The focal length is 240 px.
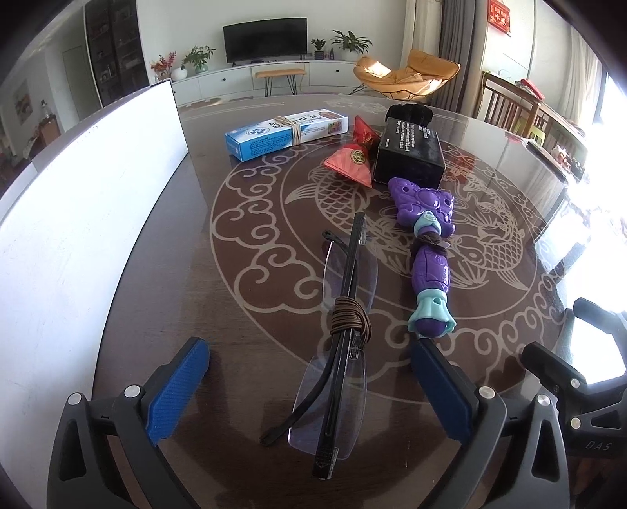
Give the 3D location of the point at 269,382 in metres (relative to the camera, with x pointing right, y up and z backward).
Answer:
(-0.018, -0.051, -0.100)

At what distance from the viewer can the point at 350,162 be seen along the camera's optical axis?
0.18 metres

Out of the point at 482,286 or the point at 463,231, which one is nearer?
the point at 482,286

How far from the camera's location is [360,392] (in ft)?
0.32

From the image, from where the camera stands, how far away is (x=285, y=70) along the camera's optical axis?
1756 millimetres

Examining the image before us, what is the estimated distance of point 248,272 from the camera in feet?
0.44

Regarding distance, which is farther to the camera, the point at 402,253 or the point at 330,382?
the point at 402,253

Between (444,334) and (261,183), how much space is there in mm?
174

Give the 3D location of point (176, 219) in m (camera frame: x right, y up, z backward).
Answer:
(-0.103, 0.039, -0.166)

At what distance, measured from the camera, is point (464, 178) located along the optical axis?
0.22 m

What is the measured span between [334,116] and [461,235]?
192 mm

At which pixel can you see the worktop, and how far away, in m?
[251, 282], 0.131 m

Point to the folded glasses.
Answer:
[339,352]

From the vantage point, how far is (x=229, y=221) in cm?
16.1

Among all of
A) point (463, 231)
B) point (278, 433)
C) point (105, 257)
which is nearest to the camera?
point (278, 433)

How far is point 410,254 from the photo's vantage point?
14.3cm

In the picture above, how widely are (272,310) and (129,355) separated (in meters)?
0.09

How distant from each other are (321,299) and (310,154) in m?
0.16

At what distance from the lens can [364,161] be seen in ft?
0.60

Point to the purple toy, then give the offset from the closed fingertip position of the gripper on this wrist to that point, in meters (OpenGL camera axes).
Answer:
[427,255], offset (0.067, 0.043, 0.008)
